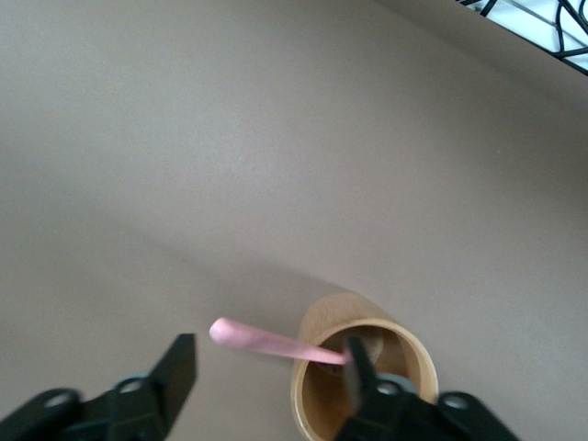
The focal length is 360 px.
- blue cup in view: No.
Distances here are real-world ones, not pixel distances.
- straight-line distance the spot at pixel 299,320 to the spot at pixel 28,90: 34.0 cm.
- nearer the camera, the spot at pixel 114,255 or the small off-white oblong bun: Small off-white oblong bun not found.
- the spot at pixel 288,19 camera range: 33.7 cm.
- brown cup in frame: Yes.
